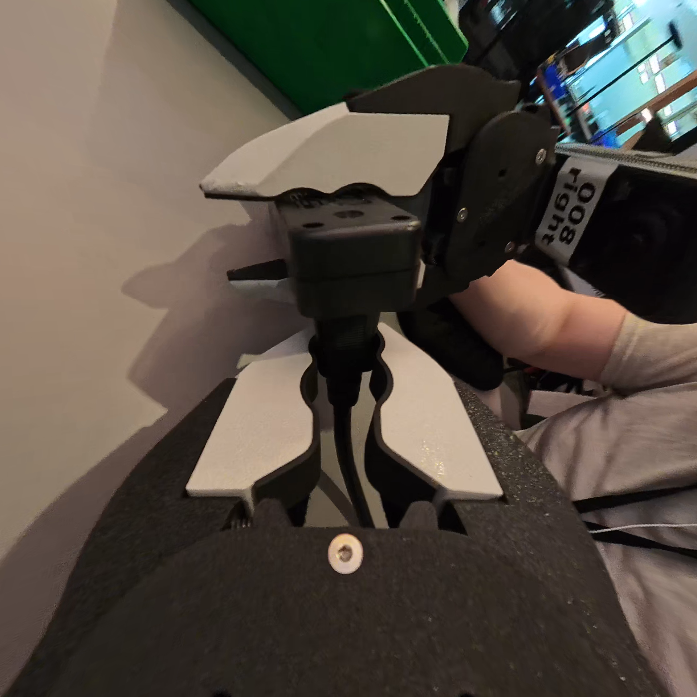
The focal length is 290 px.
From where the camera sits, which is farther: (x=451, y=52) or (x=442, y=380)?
(x=451, y=52)

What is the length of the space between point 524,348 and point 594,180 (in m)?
0.251

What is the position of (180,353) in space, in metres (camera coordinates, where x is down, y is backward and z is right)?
(0.002, -0.152, -0.087)

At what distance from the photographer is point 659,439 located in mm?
278

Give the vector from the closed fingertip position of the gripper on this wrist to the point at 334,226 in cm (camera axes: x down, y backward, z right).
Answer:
(-2.4, 6.5, -0.3)

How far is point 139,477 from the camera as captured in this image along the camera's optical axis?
0.211ft

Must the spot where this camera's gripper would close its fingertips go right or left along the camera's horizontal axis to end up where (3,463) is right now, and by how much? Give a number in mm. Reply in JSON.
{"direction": "left", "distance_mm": 122}

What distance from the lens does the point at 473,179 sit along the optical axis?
0.125m

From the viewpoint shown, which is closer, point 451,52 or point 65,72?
point 65,72

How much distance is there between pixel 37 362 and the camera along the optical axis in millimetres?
118

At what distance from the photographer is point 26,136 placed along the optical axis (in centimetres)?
13.7

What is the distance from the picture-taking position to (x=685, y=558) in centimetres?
23.9

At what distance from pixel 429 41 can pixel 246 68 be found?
25.2cm

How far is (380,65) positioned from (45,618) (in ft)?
1.190

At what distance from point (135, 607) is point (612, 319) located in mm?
422

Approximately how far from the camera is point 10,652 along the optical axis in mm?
94

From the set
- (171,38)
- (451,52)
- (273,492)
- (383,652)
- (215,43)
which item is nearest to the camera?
(383,652)

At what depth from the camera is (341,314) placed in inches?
3.49

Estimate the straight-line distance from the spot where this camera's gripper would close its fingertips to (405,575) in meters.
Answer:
0.107

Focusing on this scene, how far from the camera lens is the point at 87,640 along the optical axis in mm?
40

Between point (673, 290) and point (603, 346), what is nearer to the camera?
point (673, 290)

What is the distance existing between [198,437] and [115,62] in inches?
9.54

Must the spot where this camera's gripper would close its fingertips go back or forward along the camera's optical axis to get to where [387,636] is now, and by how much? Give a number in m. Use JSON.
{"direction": "back", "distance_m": 0.103}

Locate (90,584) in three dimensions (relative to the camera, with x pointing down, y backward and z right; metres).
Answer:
(0.039, -0.048, -0.043)

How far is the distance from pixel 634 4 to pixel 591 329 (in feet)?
22.531

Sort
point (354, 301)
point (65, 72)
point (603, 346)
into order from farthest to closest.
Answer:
point (603, 346)
point (65, 72)
point (354, 301)

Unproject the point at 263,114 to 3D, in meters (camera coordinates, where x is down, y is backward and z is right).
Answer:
(-0.195, -0.244, -0.071)
